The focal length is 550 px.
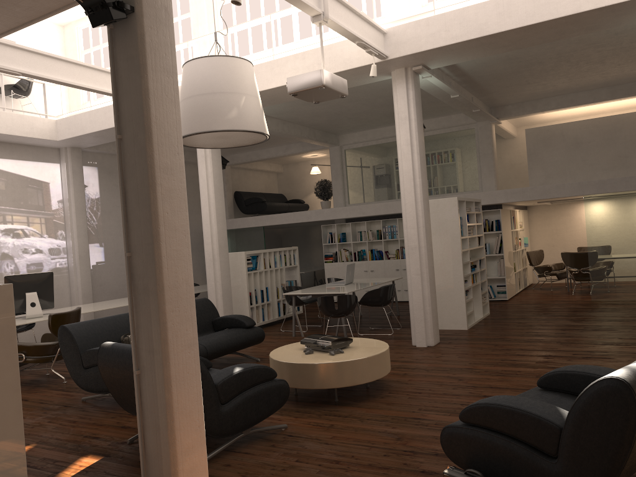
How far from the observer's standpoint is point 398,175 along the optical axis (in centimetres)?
1693

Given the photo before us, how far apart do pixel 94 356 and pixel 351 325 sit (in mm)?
6517

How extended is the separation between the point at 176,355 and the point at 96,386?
12.5ft

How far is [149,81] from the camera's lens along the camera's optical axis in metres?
4.34

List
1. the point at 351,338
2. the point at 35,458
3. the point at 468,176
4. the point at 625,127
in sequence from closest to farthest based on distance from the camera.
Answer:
1. the point at 35,458
2. the point at 351,338
3. the point at 625,127
4. the point at 468,176

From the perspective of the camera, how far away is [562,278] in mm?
16545

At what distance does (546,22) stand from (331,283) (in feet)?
24.0

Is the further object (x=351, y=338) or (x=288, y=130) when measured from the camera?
(x=288, y=130)

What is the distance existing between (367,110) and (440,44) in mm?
5733

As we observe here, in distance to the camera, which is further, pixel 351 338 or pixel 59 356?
pixel 59 356

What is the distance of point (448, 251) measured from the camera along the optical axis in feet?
37.1

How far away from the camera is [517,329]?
35.4ft

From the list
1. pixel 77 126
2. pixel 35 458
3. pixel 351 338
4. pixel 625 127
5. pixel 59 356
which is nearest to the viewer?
pixel 35 458

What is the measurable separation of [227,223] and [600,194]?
1144 cm

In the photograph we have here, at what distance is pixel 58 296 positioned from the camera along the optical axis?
47.2 feet

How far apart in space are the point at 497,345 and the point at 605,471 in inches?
253

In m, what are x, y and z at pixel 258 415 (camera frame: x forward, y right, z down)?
(5.69, -0.61, 1.83)

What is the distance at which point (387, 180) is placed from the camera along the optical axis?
1712 centimetres

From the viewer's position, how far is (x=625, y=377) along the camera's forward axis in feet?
10.6

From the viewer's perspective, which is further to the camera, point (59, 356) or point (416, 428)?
point (59, 356)

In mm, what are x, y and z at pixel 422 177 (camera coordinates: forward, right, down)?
(9875, 1865, -1097)

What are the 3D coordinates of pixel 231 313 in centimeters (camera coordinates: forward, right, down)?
(1244, -196, 169)

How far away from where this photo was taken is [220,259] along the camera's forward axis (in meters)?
12.2
